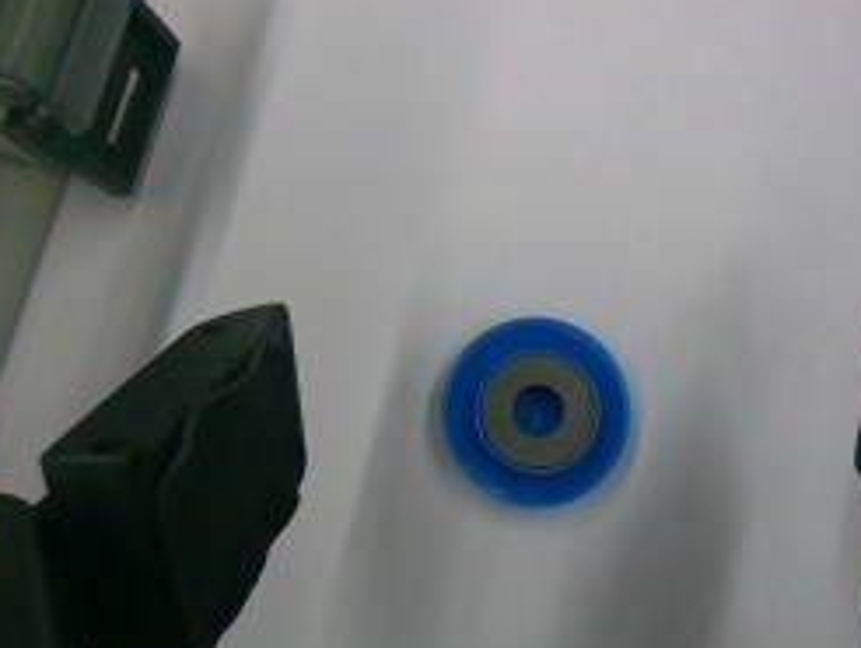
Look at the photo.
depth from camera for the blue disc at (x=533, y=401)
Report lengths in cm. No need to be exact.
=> 12 cm
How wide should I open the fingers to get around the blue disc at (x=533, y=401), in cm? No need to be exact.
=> 3 cm
